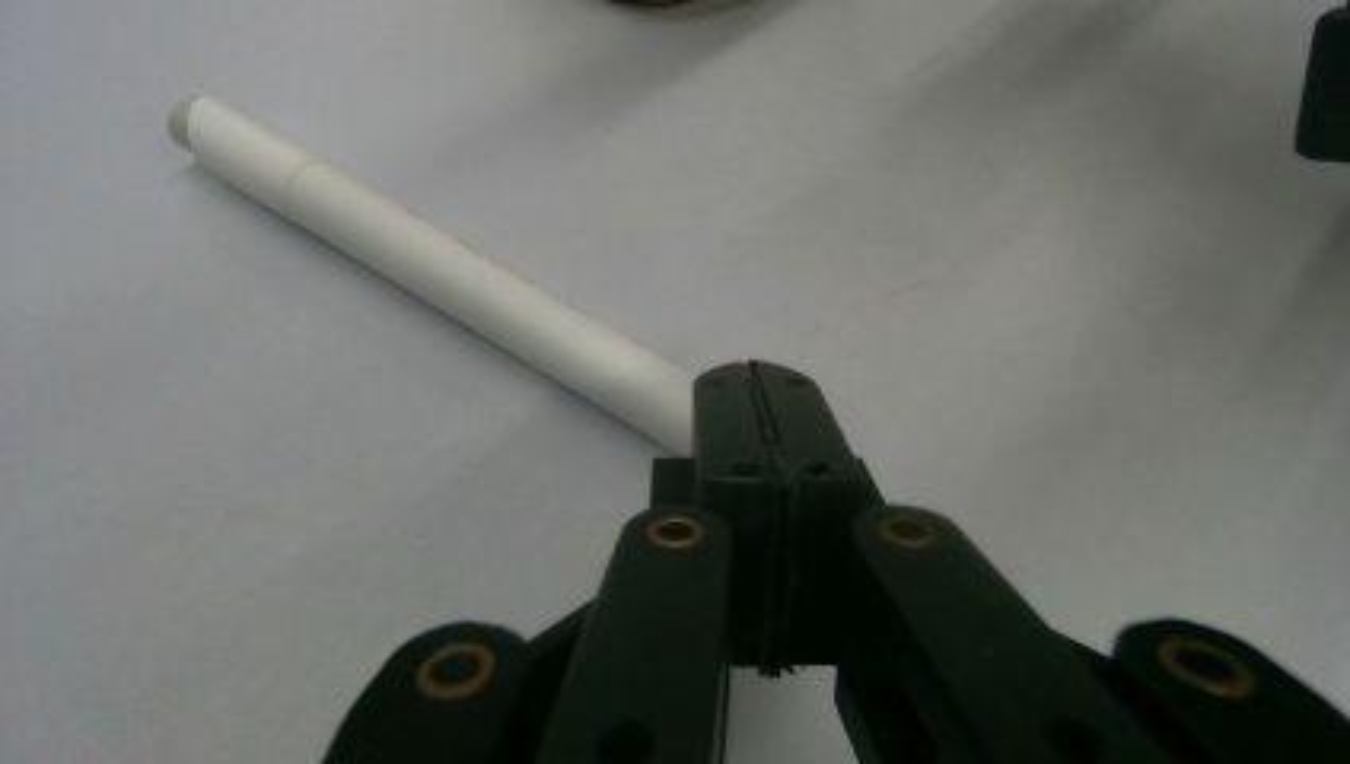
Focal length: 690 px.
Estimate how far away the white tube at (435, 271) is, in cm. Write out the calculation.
Physical size ≈ 1.1 cm
Endpoints: (421, 295), (454, 241)
Apparent size = √((454 - 421)² + (295 - 241)²) = 63 px
Depth = focal length × physical size / apparent size = 690 × 1.1 / 63 = 12.0 cm
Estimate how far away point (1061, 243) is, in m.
0.15
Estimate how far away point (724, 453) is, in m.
0.08
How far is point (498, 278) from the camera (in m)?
0.12
